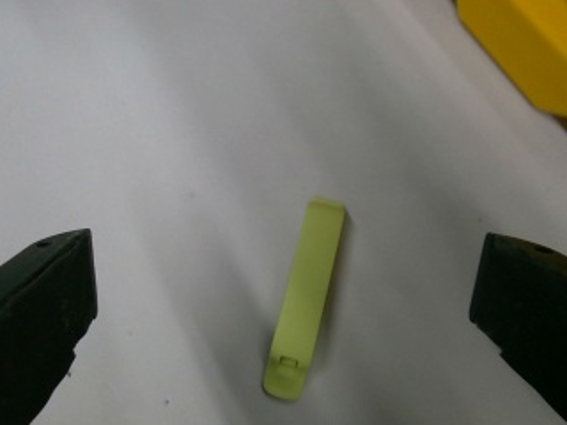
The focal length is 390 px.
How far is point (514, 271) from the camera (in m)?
0.076
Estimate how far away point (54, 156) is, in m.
0.156
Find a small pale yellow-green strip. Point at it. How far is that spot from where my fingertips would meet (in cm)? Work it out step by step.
Where the fingertips would meet: pixel (274, 234), depth ≈ 11.2 cm
Small pale yellow-green strip: pixel (303, 298), depth ≈ 12.4 cm
Ahead = object depth − fingertip depth = 12.4 − 11.2 = 1.2 cm
Right of the fingertips ≈ 1.0 cm
Down from the fingertips ≈ 2.1 cm
Straight-line distance = √(ahead² + right² + down²) = √(1.2² + 1.0² + 2.1²) = 2.6 cm
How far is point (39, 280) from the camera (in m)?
0.066
